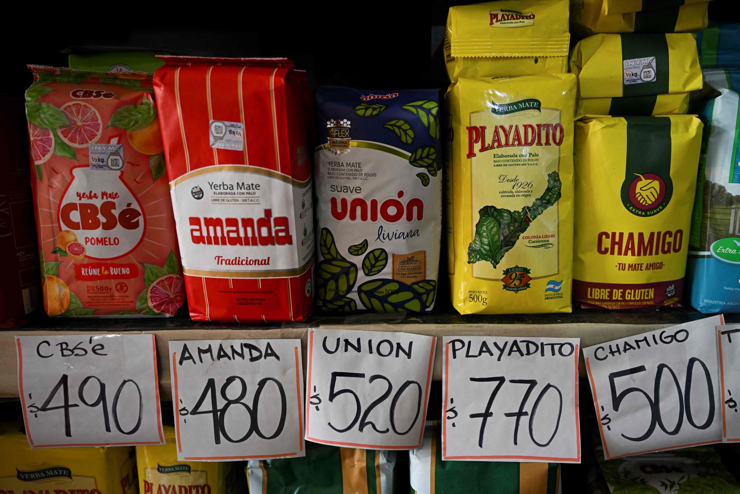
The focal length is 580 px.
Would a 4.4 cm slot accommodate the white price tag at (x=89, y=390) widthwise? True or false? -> false
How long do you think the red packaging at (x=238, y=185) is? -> It's about 18 cm long.
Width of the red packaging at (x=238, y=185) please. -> Just about 10 cm.
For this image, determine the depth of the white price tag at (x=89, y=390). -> About 42 cm from the camera.
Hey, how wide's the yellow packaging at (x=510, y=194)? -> Best guess: 9 cm.
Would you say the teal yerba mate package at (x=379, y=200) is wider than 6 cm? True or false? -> true
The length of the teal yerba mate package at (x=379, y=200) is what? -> 16 cm end to end.
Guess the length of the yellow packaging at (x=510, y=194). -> About 17 cm, I think.
